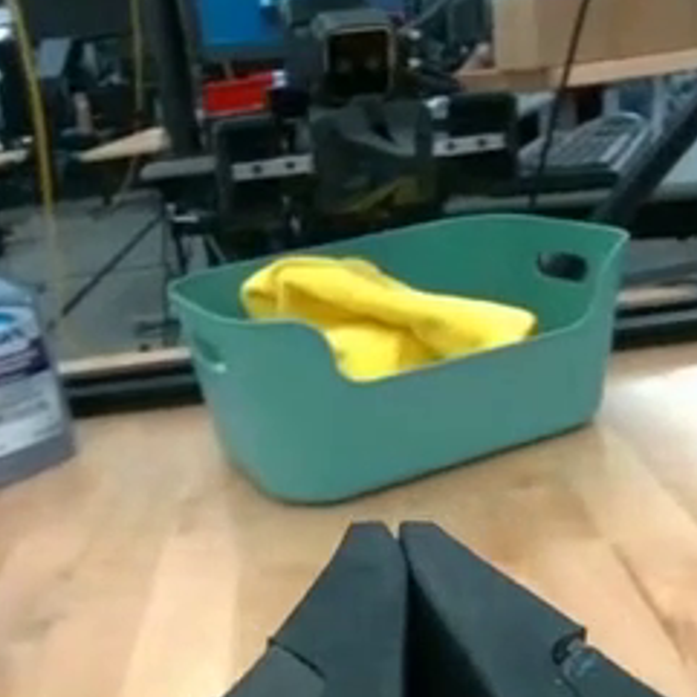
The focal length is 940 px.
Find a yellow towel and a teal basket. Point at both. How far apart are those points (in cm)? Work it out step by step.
Yellow towel: at (394, 328), depth ≈ 59.6 cm
Teal basket: at (328, 438), depth ≈ 54.4 cm
Difference in the image plane ≈ 8.1 cm
Depth difference = 59.6 - 54.4 = 5.2 cm
Straight-line distance = sqrt(difference in the image plane^2 + depth difference^2) = sqrt(8.1^2 + 5.2^2) = 9.6 cm
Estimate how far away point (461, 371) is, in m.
0.56
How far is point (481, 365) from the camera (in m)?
0.56
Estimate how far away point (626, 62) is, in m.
2.42
